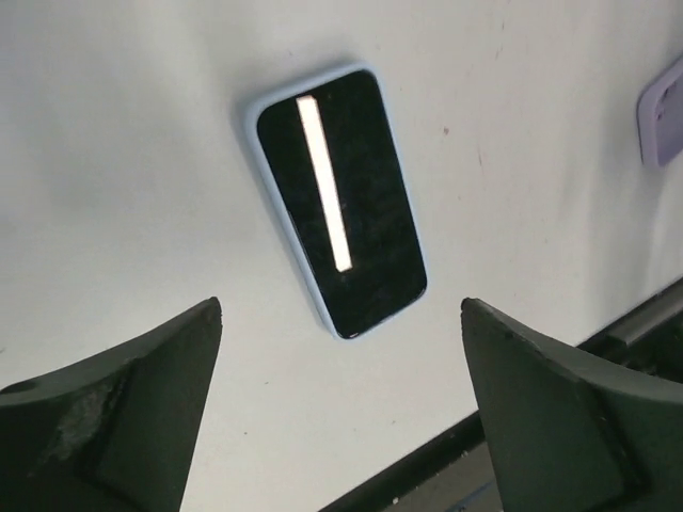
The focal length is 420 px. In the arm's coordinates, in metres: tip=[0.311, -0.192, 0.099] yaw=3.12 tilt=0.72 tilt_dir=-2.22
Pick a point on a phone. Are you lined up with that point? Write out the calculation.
Phone: at (318, 133)
Going straight down, the gripper lands at: (265, 245)
Offset right in the image ~ 0.028 m
Offset up in the image ~ 0.058 m
Image right, in the arm's axes = (cos(yaw), sin(yaw)) = (cos(3.12), sin(3.12)) = (-1.000, 0.022)
Image up, in the arm's axes = (-sin(yaw), cos(yaw)) = (-0.022, -1.000)
Move = offset right * image right + offset up * image up = 0.028 * (-1.000, 0.022) + 0.058 * (-0.022, -1.000) = (-0.029, -0.057) m
Goal = tip + move = (0.311, -0.192) + (-0.029, -0.057) = (0.282, -0.249) m
Distance to move = sqrt((-0.029)**2 + (-0.057)**2) = 0.064 m
Lined up (within 0.02 m)? 0.064 >= 0.02, so no
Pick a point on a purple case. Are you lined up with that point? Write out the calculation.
Purple case: at (660, 104)
Going straight down, the gripper lands at: (265, 245)
Offset right in the image ~ 0.340 m
Offset up in the image ~ 0.075 m
Image right, in the arm's axes = (cos(yaw), sin(yaw)) = (cos(3.12), sin(3.12)) = (-1.000, 0.022)
Image up, in the arm's axes = (-sin(yaw), cos(yaw)) = (-0.022, -1.000)
Move = offset right * image right + offset up * image up = 0.340 * (-1.000, 0.022) + 0.075 * (-0.022, -1.000) = (-0.342, -0.068) m
Goal = tip + move = (0.311, -0.192) + (-0.342, -0.068) = (-0.031, -0.260) m
Distance to move = sqrt((-0.342)**2 + (-0.068)**2) = 0.349 m
Lined up (within 0.02 m)? 0.349 >= 0.02, so no
